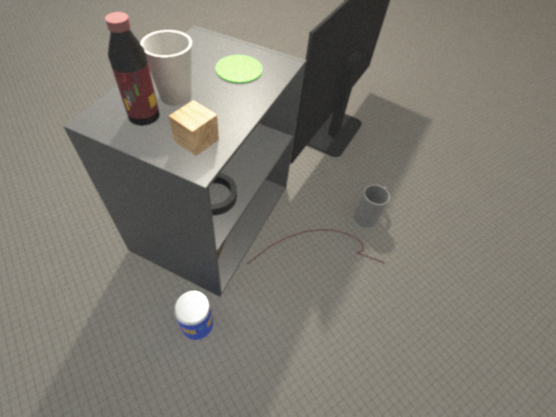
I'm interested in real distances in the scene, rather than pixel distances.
As the crow flies, the point at (225, 256) to the point at (63, 69) is 105.8 cm.
The distance between the lens and the monitor at (336, 75) is 98.1 cm.
Of the can at (194, 314) and the point at (250, 321), the lower depth value goes to the can at (194, 314).
A straight line from the monitor at (336, 75) to the bottle at (131, 71) would be 63.0 cm long.
Looking at the cup at (170, 68) and the point at (405, 208), what sits nearer the lens is the cup at (170, 68).
In the real scene, the can at (194, 314) and the cup at (170, 68) are separated by 46.3 cm, point to point.
